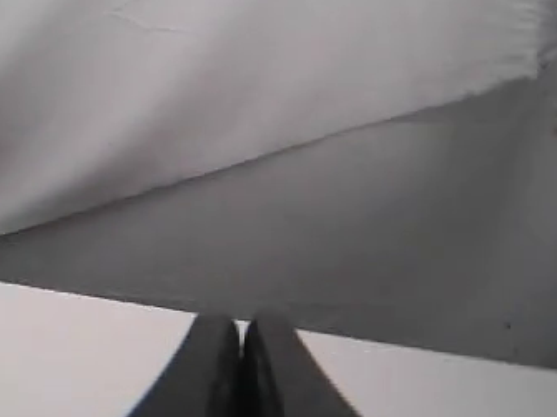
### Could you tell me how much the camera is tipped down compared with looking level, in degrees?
21 degrees.

